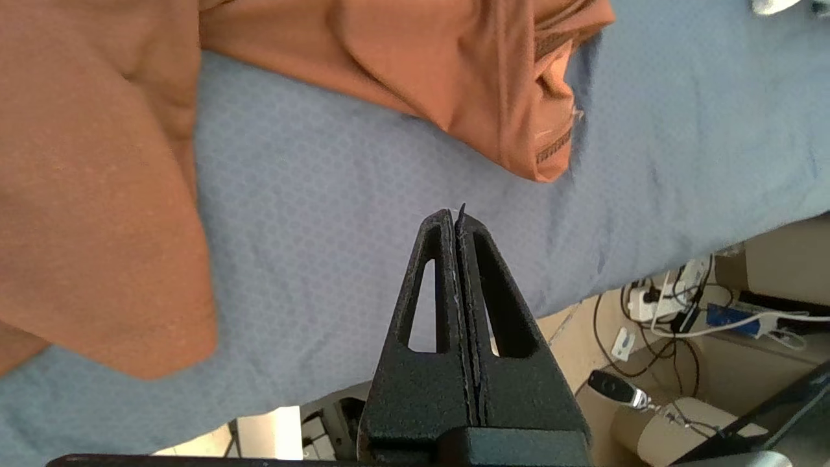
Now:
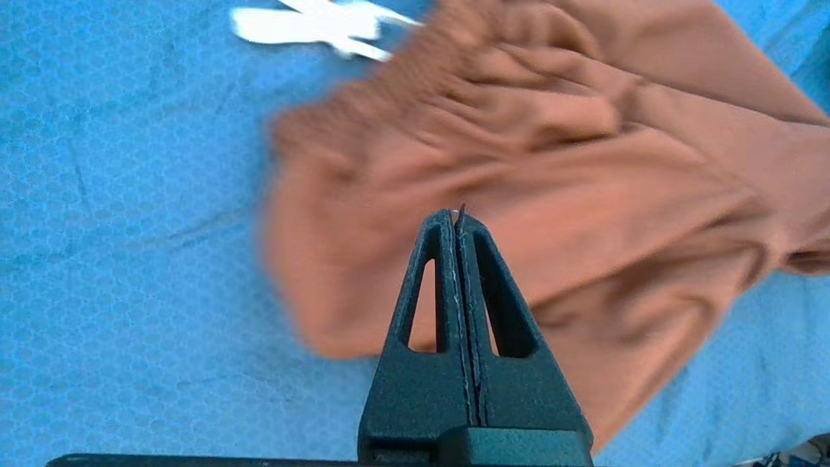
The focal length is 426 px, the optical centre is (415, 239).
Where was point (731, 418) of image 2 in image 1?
[624, 231]
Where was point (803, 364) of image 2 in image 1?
[694, 178]
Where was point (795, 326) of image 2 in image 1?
[689, 141]
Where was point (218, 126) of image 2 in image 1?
out of view
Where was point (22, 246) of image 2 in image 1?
out of view
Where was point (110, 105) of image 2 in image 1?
out of view
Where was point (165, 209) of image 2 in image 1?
out of view
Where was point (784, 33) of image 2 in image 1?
out of view
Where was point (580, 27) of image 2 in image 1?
out of view
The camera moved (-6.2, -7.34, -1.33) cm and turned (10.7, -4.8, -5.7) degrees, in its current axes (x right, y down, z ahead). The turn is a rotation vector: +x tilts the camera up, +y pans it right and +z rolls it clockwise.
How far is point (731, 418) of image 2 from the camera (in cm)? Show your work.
Match in image 1: (624, 231)
Lens distortion: small
Corrected for the turn = (624, 231) rotated by (-10.7, 4.8, 5.7) degrees = (671, 337)
Shift in y = 337 - 418 = -81 px
Pixels from centre = 337 - 239 = 98 px
Depth = (focal length * move down - pixels from centre * move ahead) / shift = (426 * (-7.34) - 98 * (-1.33)) / (-81) = (-3126.84 - (-130.34)) / (-81) = -2996.5 / (-81) = 37.0 cm
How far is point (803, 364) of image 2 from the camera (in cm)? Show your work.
Match in image 1: (694, 178)
Lens distortion: small
Corrected for the turn = (694, 178) rotated by (-10.7, 4.8, 5.7) degrees = (748, 288)
Shift in y = 288 - 364 = -76 px
Pixels from centre = 288 - 239 = 49 px
Depth = (focal length * move down - pixels from centre * move ahead) / shift = (426 * (-7.34) - 49 * (-1.33)) / (-76) = (-3126.84 - (-65.17)) / (-76) = -3061.67 / (-76) = 40.3 cm
